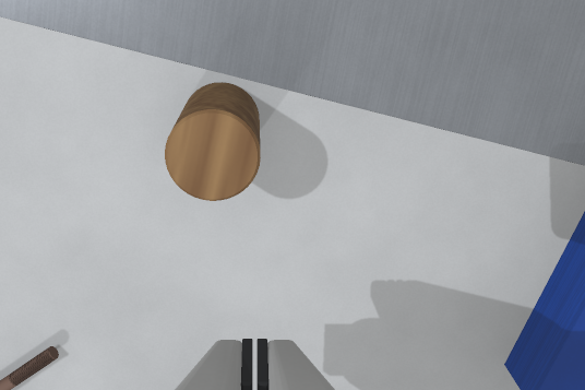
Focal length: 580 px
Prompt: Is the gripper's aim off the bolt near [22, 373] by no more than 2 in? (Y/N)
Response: N

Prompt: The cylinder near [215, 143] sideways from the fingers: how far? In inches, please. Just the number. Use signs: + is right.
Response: -0.5

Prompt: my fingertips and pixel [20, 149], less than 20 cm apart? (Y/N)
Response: Y

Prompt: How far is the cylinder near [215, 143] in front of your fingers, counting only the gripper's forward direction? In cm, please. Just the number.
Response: 5.0

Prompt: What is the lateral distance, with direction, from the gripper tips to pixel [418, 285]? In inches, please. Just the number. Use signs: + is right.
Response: 2.7

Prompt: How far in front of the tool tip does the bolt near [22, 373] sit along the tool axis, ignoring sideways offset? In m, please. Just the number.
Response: 0.091

